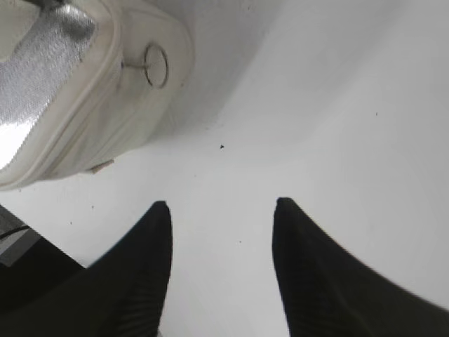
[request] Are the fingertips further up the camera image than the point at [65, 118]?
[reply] No.
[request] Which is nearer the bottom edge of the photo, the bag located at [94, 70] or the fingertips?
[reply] The fingertips are closer to the bottom edge than the bag located at [94, 70].
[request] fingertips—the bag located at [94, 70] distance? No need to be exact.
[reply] Close to 12 centimetres.
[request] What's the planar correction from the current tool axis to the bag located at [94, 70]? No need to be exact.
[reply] Move the gripper 7 centimetres to the left and 4 centimetres up.
